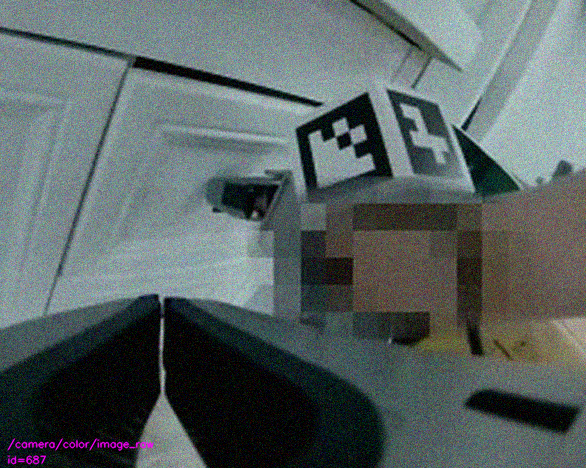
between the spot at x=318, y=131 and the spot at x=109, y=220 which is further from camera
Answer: The spot at x=109, y=220 sits farther back.
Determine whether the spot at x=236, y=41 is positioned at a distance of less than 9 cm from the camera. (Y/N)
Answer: N.
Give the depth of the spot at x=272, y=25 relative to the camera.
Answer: Its depth is about 21.5 cm.
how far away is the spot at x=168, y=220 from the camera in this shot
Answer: That's 31.2 cm.
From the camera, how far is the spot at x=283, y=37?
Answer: 23.0 cm from the camera.
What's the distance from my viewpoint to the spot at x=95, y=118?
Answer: Roughly 18.3 cm.
